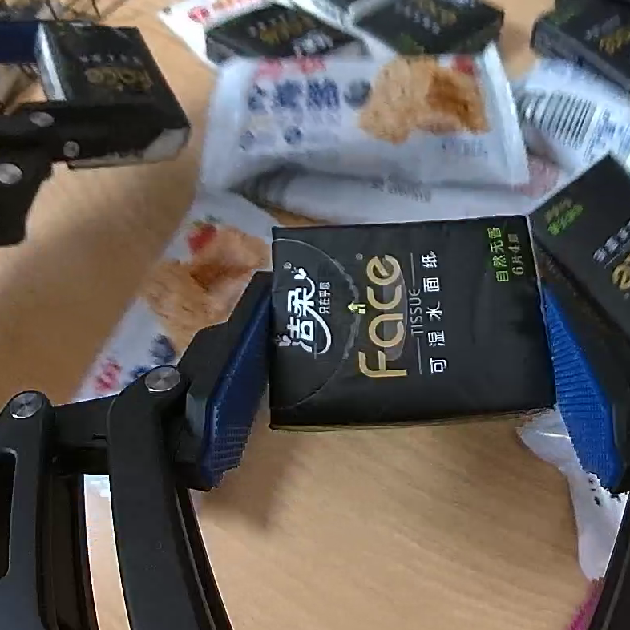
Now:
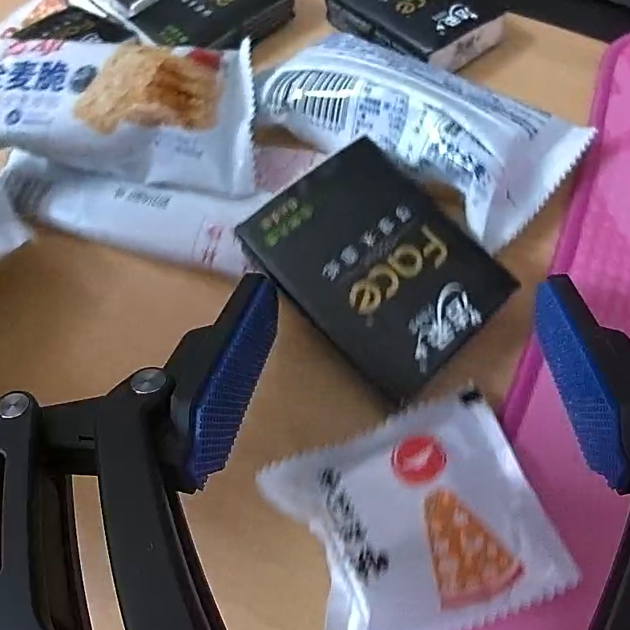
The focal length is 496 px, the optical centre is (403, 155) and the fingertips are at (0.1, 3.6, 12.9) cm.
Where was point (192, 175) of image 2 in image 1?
[476, 174]
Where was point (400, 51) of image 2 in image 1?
[610, 84]
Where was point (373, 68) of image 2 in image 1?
[605, 97]
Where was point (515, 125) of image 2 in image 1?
out of view
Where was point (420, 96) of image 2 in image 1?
out of view
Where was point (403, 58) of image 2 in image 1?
[617, 91]
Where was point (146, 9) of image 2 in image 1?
[368, 16]
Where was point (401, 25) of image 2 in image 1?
[607, 61]
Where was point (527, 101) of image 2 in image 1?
out of view
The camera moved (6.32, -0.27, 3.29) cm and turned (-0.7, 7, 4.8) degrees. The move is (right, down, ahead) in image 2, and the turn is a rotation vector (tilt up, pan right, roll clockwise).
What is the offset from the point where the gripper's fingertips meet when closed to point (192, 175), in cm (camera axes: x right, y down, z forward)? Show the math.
Match in image 1: (476, 174)
Lens distortion: large, but it has little effect on this depth
With the camera's turn undone = (476, 174) rotated by (0.7, -7, -4.8) degrees = (416, 164)
Parallax in x = 416 - 192 = 224 px
Pixels from centre = 416 - 403 = 13 px
Depth = (focal length × move right - pixels from centre × move ahead) / parallax = (496 × 6.32 - 13 × 3.29) / 224 = (3134.72 - 42.77) / 224 = 3091.95 / 224 = 13.8 cm
Right of the camera ≈ -6.3 cm
Down from the camera ≈ 0.6 cm
Offset = (right, down, depth) - fingertips = (-6.3, 0.6, 13.8) - (0.1, 3.6, 12.9) = (-6.4, -3.0, 0.9) cm
Between the fingers? no
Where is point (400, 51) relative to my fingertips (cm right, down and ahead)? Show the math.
Match in image 1: (610, 84)
Lens distortion: too large to triangulate
Estimated depth ≈ 18.3 cm
Right of the camera = (x - centre x) × depth / focal length = (400 - 403) × 18.3 / 496 = -0.1 cm
Down from the camera = (y - centre y) × depth / focal length = (51 - 155) × 18.3 / 496 = -3.8 cm
Offset = (right, down, depth) - fingertips = (-0.1, -3.8, 18.3) - (0.1, 3.6, 12.9) = (-0.2, -7.4, 5.4) cm
Between the fingers? no
